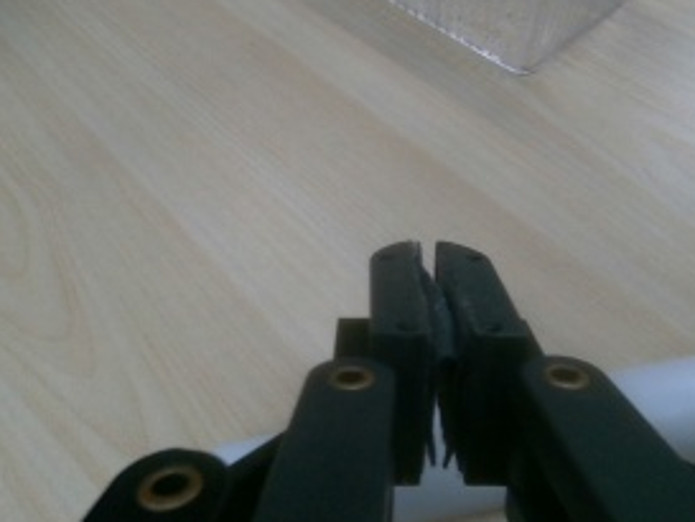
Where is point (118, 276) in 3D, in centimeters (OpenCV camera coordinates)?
(-7.1, 0.5, 17.6)

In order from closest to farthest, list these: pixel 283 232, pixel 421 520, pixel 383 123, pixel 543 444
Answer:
pixel 543 444
pixel 421 520
pixel 283 232
pixel 383 123

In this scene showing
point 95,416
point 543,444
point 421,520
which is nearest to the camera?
point 543,444

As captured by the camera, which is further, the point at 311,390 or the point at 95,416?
the point at 95,416

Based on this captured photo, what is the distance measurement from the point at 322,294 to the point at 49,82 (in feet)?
0.499

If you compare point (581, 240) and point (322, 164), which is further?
point (322, 164)

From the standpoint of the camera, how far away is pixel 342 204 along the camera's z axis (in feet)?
0.605

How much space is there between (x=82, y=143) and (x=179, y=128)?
3.6 centimetres

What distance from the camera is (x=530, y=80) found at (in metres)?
0.210

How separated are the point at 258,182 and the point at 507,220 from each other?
0.279 feet

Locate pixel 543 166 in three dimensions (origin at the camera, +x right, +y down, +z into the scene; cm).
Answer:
(6.8, -3.3, 18.7)

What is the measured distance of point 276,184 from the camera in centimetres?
19.1

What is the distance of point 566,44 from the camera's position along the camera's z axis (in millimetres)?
216

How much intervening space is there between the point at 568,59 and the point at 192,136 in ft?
0.492

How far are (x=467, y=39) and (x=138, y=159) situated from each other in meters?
0.135

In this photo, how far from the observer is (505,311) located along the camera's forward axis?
0.261 ft

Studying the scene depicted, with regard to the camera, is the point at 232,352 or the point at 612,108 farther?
the point at 612,108

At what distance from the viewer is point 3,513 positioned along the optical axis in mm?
142

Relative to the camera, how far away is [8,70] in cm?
23.4

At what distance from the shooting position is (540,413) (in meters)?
0.062

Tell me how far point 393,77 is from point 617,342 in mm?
128

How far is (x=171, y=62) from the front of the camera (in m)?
0.229

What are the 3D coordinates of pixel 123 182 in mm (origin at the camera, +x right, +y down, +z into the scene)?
(-78, -28, 196)
